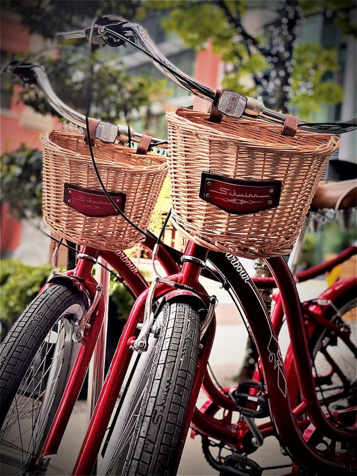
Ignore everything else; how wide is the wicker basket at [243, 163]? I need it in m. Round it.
~0.3 m.
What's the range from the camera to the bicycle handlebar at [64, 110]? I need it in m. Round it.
~1.8 m.
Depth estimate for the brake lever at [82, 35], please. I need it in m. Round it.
~1.7 m.
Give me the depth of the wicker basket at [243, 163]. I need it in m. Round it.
~1.5 m.
